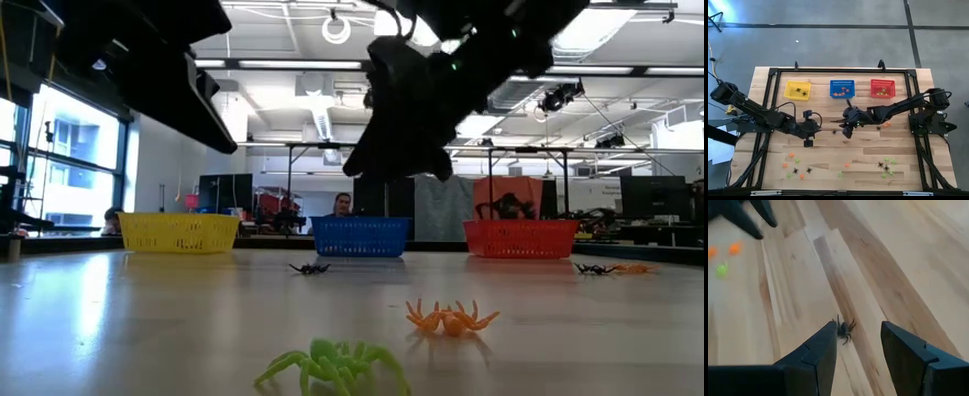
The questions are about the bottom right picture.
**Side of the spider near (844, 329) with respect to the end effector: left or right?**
Left

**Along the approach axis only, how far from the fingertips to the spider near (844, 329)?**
~8.3 centimeters

